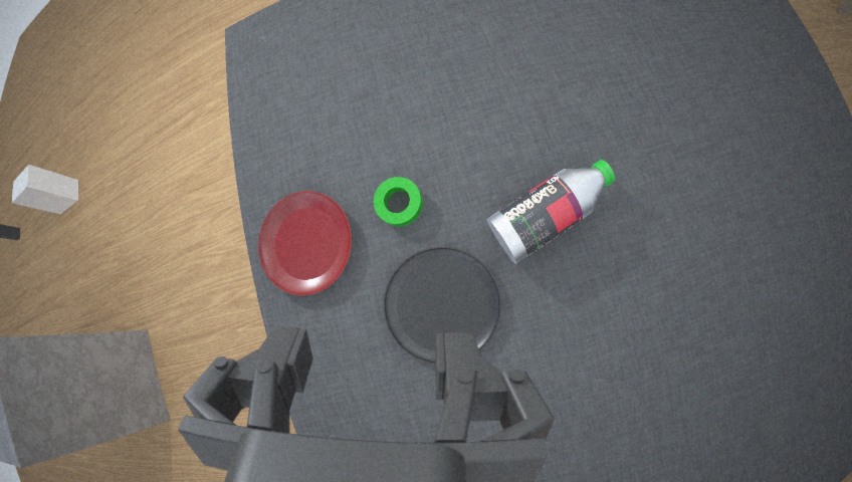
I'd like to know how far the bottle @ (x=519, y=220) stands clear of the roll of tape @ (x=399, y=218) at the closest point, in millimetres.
about 81mm

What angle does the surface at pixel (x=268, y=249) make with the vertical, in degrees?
about 61 deg

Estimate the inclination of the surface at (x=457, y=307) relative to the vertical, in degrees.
about 90 deg

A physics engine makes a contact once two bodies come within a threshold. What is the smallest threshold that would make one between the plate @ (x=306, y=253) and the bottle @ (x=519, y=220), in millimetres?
about 165mm

